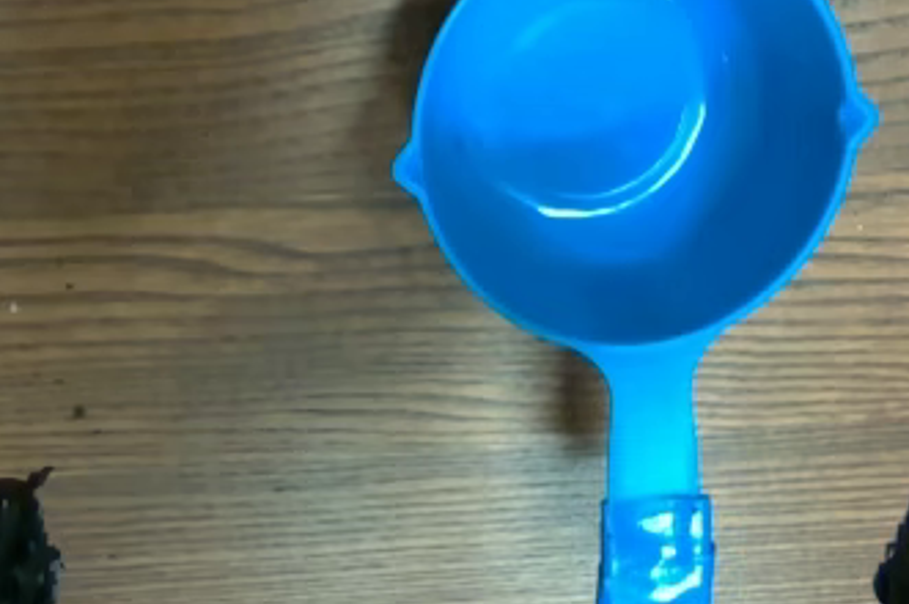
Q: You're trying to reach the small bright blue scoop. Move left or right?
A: Right.
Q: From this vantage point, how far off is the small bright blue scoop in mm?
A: Roughly 213 mm.
